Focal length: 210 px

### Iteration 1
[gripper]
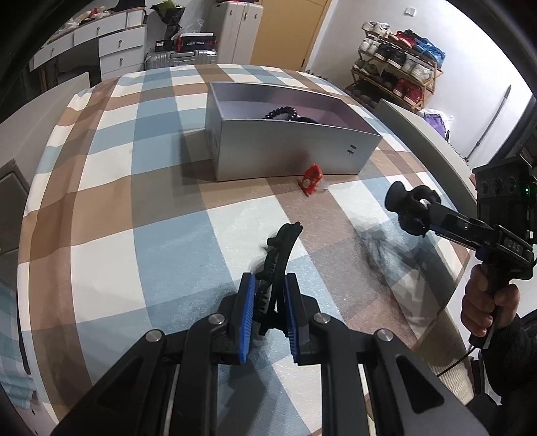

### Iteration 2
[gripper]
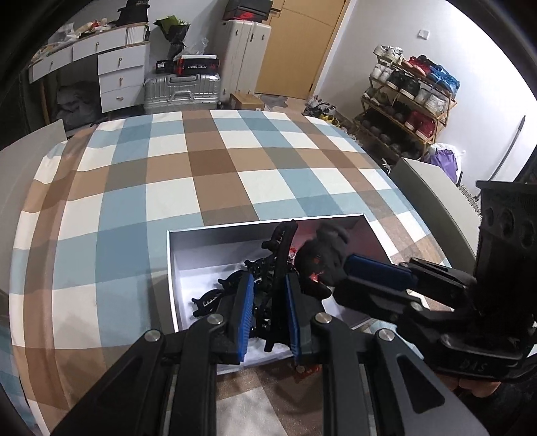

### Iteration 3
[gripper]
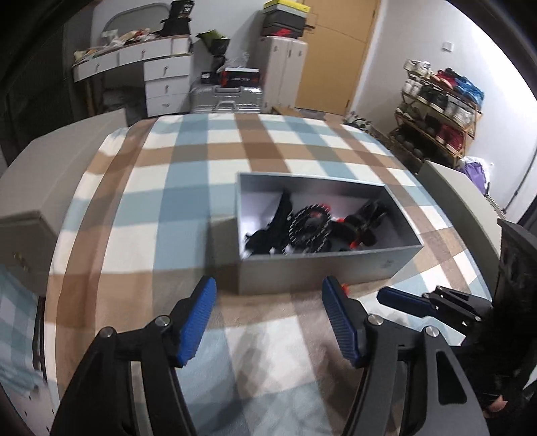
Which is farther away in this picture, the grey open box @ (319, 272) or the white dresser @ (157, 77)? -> the white dresser
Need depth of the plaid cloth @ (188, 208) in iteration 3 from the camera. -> 23.6 cm
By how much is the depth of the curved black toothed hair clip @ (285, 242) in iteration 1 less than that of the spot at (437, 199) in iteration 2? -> 19.8 cm
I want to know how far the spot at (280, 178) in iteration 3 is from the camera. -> 20.1 cm
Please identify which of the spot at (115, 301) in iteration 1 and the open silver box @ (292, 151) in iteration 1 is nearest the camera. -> the spot at (115, 301) in iteration 1
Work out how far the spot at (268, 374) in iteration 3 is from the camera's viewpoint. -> 13.6 cm
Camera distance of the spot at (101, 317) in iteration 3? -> 13.2 cm
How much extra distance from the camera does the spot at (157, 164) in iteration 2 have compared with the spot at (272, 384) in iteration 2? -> 11.8 cm
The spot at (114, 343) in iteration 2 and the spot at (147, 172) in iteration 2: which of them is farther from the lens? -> the spot at (147, 172) in iteration 2
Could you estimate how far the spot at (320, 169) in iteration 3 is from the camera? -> 33.9 cm
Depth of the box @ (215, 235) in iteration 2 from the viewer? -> 14.9 cm
